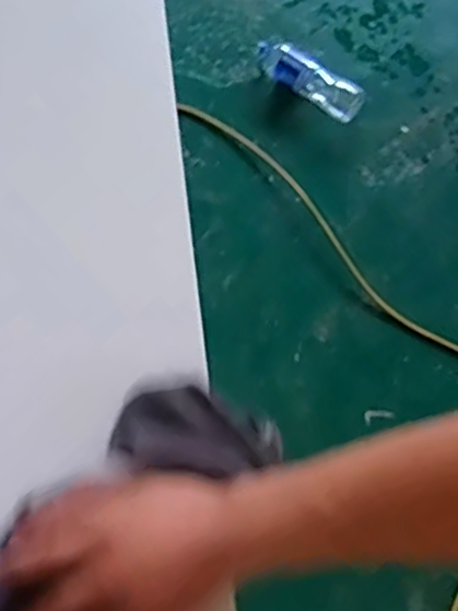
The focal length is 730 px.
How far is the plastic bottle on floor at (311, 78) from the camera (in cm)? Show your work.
Edge pixels: (257, 49), (359, 111)
True size ≈ 28.6 cm
Apparent size = √((359 − 257)² + (111 − 49)²) = 119 px
Distance from the camera = focal length × true size ÷ apparent size = 730 × 28.6 ÷ 119 = 175.4 cm
